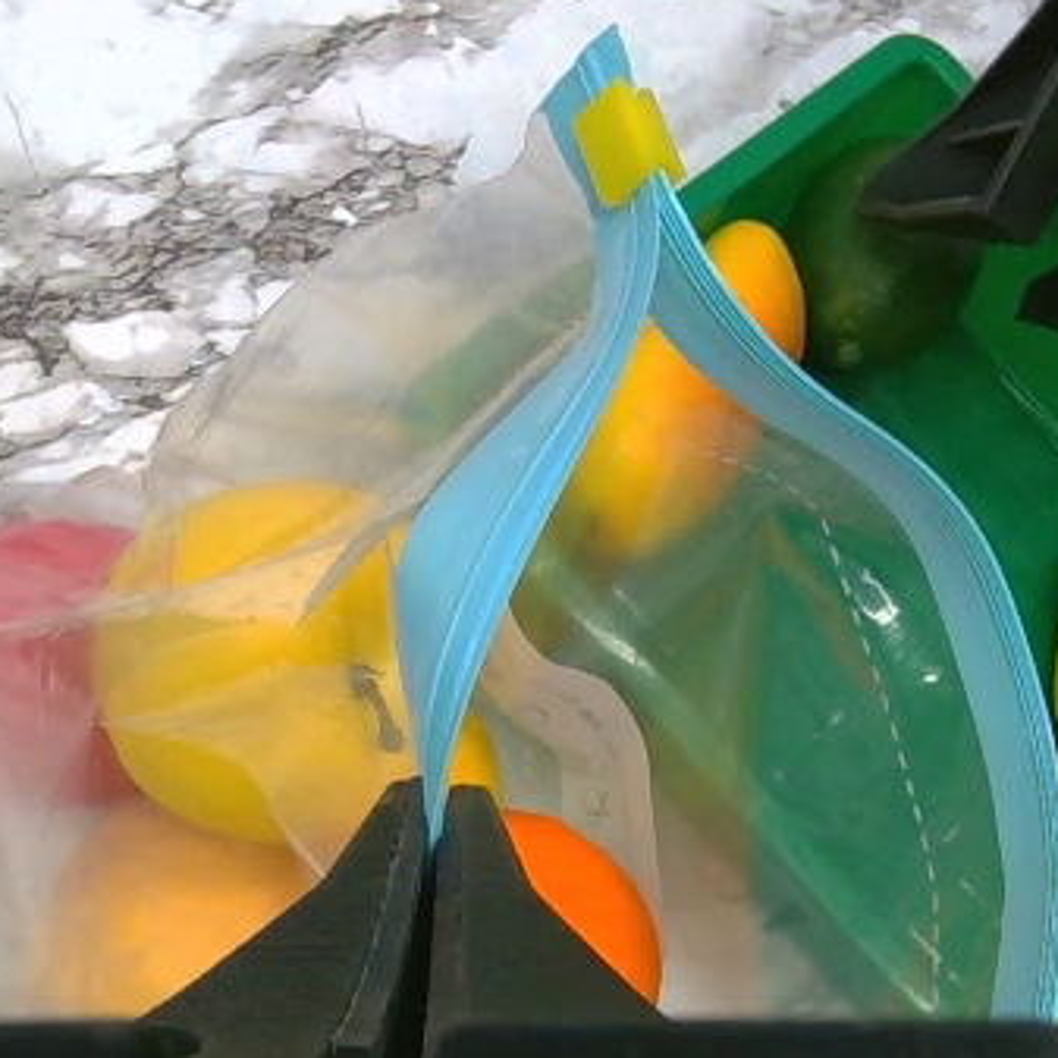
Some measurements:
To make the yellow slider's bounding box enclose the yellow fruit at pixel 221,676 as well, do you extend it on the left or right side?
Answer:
left
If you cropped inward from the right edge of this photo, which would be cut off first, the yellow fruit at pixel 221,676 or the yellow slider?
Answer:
the yellow slider
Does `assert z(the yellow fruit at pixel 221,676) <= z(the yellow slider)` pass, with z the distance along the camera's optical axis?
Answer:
no
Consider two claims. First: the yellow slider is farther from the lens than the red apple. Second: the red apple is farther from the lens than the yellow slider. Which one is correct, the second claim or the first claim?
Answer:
the second claim
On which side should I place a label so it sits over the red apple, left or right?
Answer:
left
